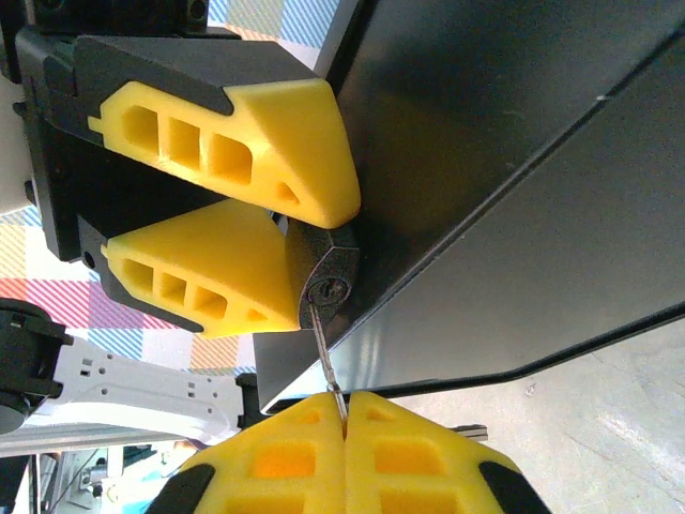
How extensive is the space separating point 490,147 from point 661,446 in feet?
0.69

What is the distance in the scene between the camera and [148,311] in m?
0.14

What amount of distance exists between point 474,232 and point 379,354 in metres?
0.08

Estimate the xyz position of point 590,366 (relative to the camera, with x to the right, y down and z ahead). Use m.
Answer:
(0.142, 0.061, 0.234)

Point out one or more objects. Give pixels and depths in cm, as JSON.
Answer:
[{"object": "padlock", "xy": [321, 263], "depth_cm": 10.1}]

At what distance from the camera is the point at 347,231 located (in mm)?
104

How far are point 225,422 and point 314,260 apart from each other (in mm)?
407

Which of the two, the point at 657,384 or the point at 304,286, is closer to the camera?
the point at 304,286

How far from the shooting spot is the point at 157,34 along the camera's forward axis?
0.421ft

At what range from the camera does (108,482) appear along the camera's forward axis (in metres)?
0.94

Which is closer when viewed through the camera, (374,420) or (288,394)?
(374,420)

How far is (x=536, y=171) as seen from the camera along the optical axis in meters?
0.07

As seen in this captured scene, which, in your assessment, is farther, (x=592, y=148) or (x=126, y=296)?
(x=126, y=296)

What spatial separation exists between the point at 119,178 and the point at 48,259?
66.0cm

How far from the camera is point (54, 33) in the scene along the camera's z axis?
10.7cm

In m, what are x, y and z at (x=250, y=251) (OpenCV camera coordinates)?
(-0.028, -0.002, 0.134)

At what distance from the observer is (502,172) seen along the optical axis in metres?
0.07

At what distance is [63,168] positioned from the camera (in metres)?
0.12
